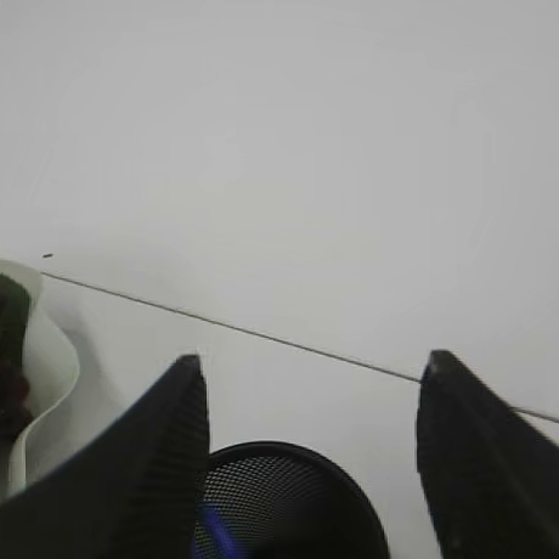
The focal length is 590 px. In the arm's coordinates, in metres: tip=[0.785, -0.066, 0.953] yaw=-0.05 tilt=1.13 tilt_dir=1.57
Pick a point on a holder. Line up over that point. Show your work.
Holder: at (288, 503)
Where the gripper would land: (334, 508)
Error right in the image ≈ -0.016 m
Error up in the image ≈ 0.005 m
Image right, in the arm's axes = (cos(yaw), sin(yaw)) = (cos(-0.05), sin(-0.05)) = (0.999, -0.050)
Image up, in the arm's axes = (-sin(yaw), cos(yaw)) = (0.050, 0.999)
Move = error right * image right + error up * image up = -0.016 * (0.999, -0.050) + 0.005 * (0.050, 0.999) = (-0.016, 0.006) m
New position = tip + move = (0.785, -0.066) + (-0.016, 0.006) = (0.769, -0.060) m
Length of the move = sqrt((-0.016)^2 + 0.006^2) = 0.017 m
Lined up before the move (within 0.02 m)? 0.017 < 0.02, so yes
